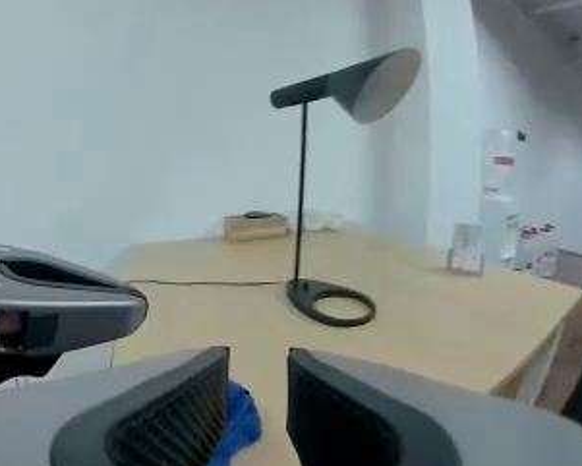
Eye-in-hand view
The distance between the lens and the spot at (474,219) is 158.6 centimetres.
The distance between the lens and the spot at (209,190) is 114.4 centimetres.
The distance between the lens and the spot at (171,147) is 104.5 centimetres.
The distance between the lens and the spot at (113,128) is 93.5 centimetres.
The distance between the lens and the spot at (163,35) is 93.7 centimetres.
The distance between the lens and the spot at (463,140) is 142.9 centimetres.
